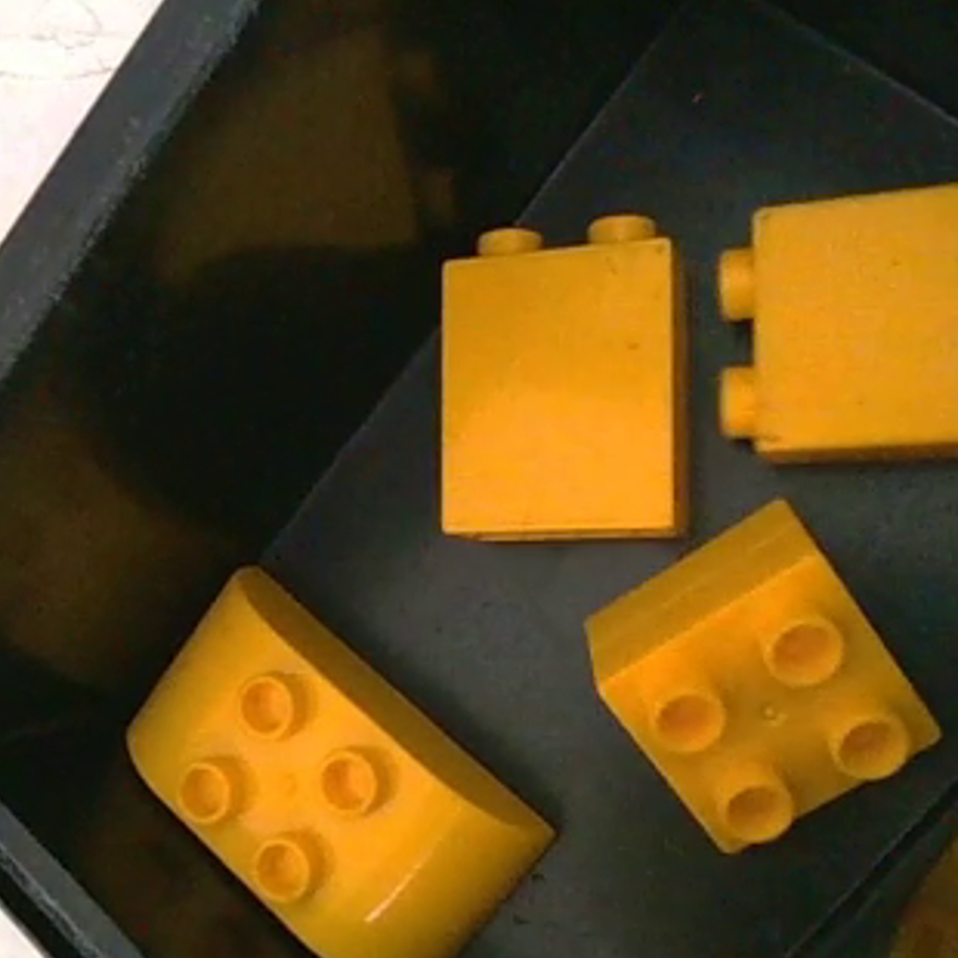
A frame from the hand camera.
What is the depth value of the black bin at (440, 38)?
~135 mm
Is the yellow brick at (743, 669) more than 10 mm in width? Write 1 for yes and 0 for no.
1
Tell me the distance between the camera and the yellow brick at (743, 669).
~145 mm
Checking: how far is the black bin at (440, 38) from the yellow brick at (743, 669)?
~81 mm
